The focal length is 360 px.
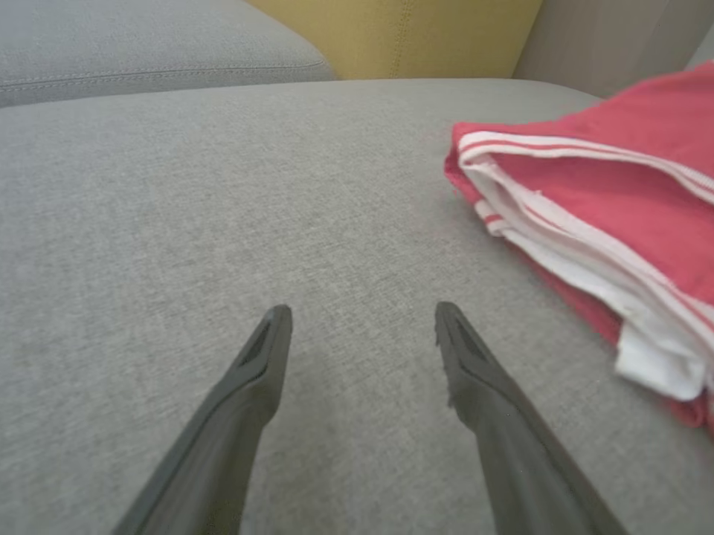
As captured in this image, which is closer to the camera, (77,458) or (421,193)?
(77,458)

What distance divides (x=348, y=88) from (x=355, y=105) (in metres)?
0.05

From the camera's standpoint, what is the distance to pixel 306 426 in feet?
0.32

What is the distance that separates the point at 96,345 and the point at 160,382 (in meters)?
0.02

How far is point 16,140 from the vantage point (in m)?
0.18

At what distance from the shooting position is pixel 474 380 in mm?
75

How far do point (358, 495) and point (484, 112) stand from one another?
0.997 feet

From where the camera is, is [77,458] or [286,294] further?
[286,294]

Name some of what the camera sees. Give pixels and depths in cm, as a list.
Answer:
- garment [666, 224]: 14.0 cm

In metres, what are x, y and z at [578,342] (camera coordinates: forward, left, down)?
(0.135, -0.084, 0.028)

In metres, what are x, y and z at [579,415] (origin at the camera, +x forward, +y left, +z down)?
(0.113, -0.072, 0.048)

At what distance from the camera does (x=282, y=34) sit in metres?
0.53

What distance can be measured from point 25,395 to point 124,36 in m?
0.47

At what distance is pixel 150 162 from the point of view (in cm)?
17.2

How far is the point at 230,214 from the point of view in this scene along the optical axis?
5.95 inches

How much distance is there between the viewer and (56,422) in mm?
86

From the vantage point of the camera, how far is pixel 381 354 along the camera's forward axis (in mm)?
115

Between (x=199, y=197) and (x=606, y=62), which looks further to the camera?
(x=606, y=62)
